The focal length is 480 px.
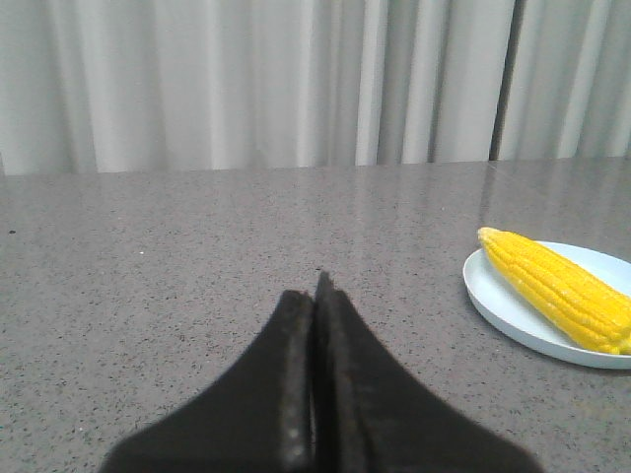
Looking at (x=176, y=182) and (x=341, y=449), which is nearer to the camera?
(x=341, y=449)

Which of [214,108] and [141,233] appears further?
[214,108]

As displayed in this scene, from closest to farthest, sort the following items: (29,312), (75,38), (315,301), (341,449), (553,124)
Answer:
(341,449), (315,301), (29,312), (75,38), (553,124)

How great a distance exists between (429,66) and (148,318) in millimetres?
594

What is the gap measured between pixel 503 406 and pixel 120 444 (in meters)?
0.324

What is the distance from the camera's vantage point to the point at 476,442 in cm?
6.2

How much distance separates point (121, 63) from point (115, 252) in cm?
32.9

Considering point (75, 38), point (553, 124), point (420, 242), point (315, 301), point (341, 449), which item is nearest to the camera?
point (341, 449)

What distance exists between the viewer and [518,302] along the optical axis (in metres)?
0.440

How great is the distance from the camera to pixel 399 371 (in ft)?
0.268

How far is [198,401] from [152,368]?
0.315 metres

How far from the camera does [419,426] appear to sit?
0.065 metres

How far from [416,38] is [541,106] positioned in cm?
27.4

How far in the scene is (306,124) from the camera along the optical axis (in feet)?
2.557

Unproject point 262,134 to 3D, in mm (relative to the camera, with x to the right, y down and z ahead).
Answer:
(-89, -133, 804)

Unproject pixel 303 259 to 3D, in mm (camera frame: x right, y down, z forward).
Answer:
(-14, 48, 510)

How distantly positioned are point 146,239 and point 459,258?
1.139 ft

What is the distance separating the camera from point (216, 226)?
0.585 meters

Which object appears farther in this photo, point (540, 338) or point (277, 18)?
point (277, 18)

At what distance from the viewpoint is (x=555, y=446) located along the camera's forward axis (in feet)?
0.979

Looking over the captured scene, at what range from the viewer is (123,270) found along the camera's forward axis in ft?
1.591

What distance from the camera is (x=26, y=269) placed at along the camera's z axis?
484 millimetres

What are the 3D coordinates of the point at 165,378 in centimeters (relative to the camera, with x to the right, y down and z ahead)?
(-10.8, 11.7, 34.6)
